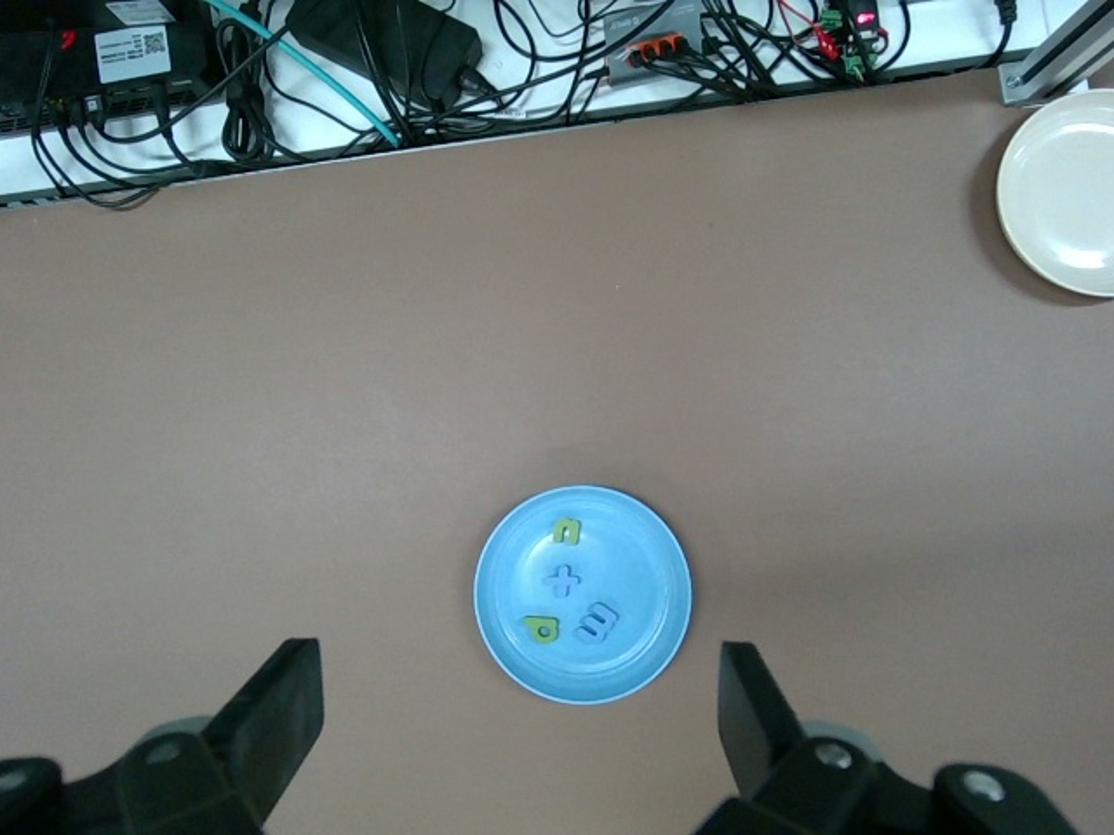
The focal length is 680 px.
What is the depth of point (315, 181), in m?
0.683
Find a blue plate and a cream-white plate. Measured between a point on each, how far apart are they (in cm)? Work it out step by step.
Blue plate: at (648, 634), depth ≈ 63.1 cm
Cream-white plate: at (1064, 164), depth ≈ 65.2 cm
Offset across the image ≈ 60.8 cm
Depth offset = 65.2 − 63.1 = 2.1 cm
Total distance = √(offset across the image² + depth offset²) = √(60.8² + 2.1²) = 60.8 cm
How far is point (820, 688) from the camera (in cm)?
62.6
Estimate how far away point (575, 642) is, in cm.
63.3
